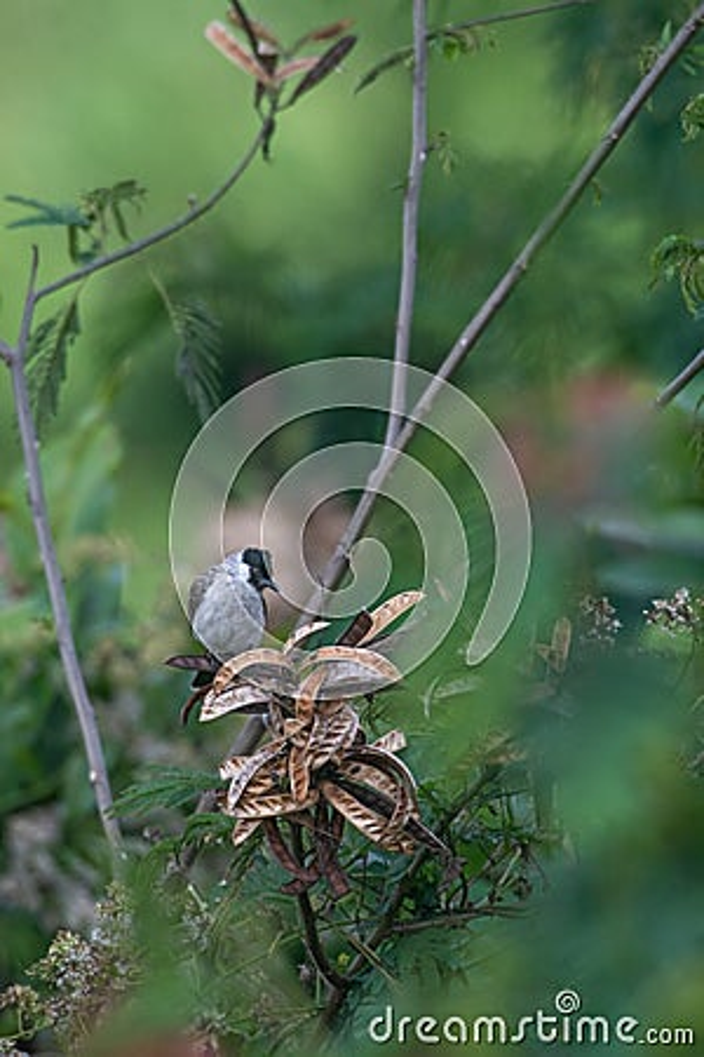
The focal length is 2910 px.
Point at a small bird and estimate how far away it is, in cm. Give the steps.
Pixel: (231, 602)
Edges: (212, 654), (254, 548)
Apparent size = √((254 − 212)² + (654 − 548)²) = 114 px
True size ≈ 8.6 cm
Distance = focal length × true size / apparent size = 2910 × 8.6 / 114 = 219.5 cm
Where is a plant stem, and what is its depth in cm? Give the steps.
Pixel: (57, 571)
Edges: (34, 247), (113, 853)
Apparent size = √((113 − 34)² + (853 − 247)²) = 611 px
True size ≈ 53.7 cm
Distance = focal length × true size / apparent size = 2910 × 53.7 / 611 = 255.8 cm
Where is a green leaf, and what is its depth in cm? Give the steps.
Pixel: (50, 360)
Edges: (38, 428), (76, 294)
Apparent size = √((76 − 38)² + (428 − 294)²) = 139 px
True size ≈ 12.1 cm
Distance = focal length × true size / apparent size = 2910 × 12.1 / 139 = 253.3 cm
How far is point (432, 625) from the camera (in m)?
1.846
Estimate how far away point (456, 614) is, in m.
1.796
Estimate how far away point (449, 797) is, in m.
2.012
